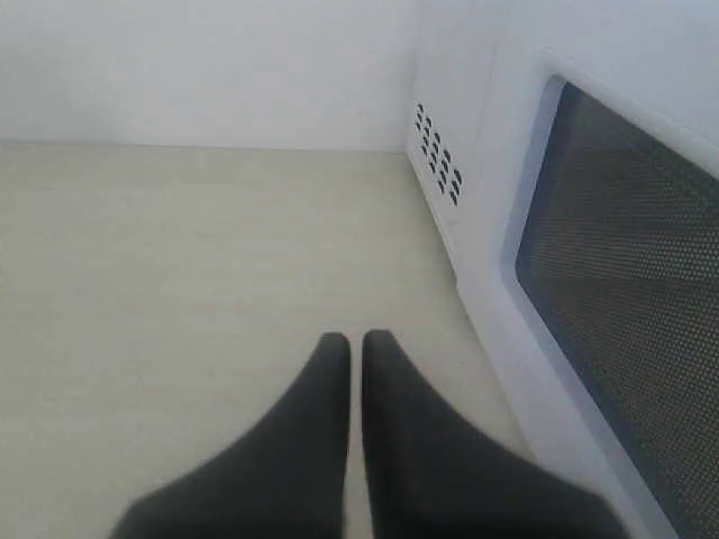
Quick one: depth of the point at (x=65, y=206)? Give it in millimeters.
484 millimetres.
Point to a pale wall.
(x=202, y=66)
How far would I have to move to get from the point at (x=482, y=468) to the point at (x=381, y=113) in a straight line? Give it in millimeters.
563 millimetres.
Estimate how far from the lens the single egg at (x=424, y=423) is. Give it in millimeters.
Single egg not visible.
